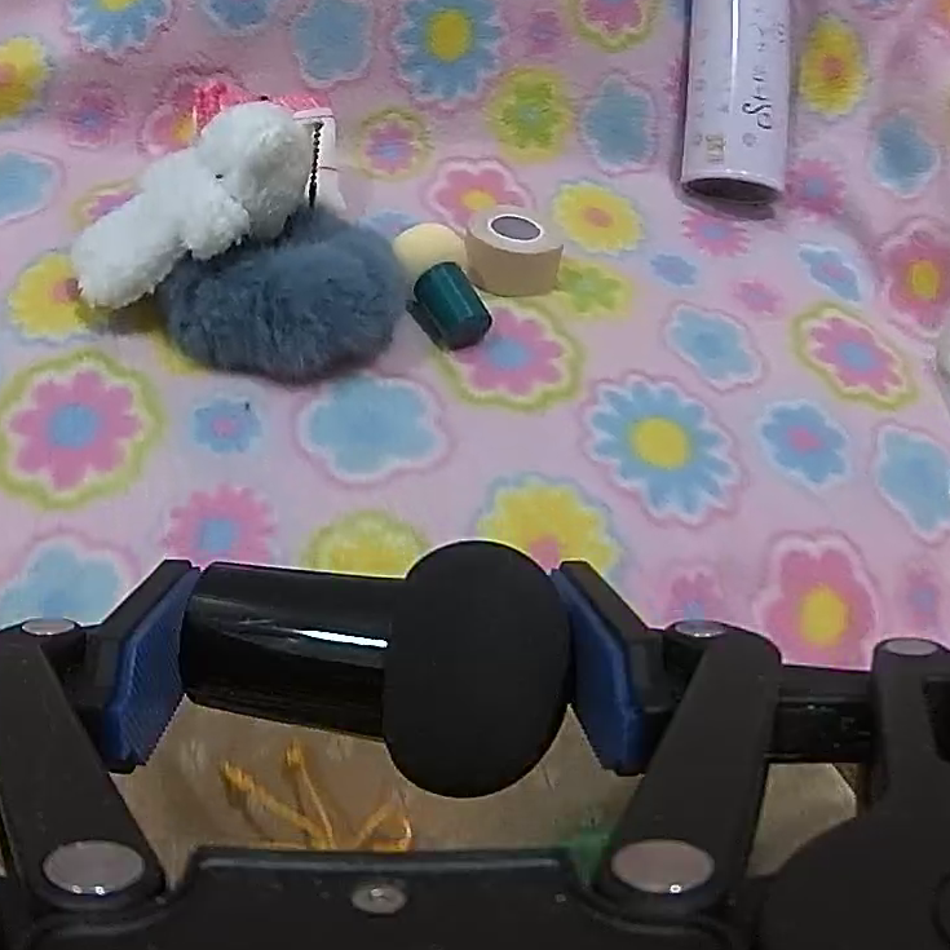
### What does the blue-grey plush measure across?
About 5.8 centimeters

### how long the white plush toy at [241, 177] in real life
About 11.5 centimeters

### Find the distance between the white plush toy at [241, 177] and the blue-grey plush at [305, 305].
About 5.8 centimeters

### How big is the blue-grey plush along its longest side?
About 9.5 centimeters

